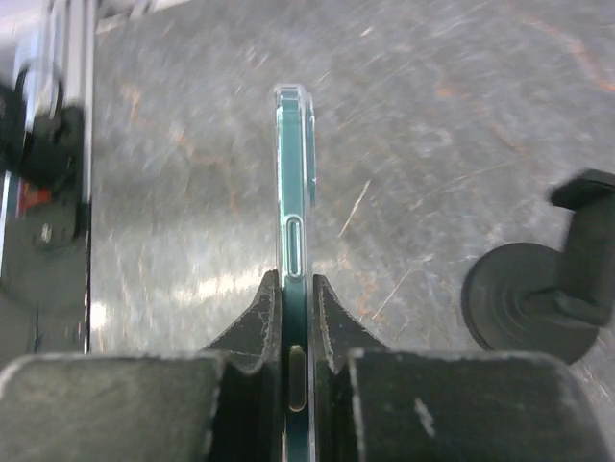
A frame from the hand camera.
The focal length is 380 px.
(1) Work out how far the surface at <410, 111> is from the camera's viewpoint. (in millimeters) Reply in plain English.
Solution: It's about 420 mm away.
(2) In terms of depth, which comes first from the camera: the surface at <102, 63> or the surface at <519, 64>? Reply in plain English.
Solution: The closer one is the surface at <519, 64>.
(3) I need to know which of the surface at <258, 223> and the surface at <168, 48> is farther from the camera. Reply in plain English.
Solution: The surface at <168, 48> lies farther out.
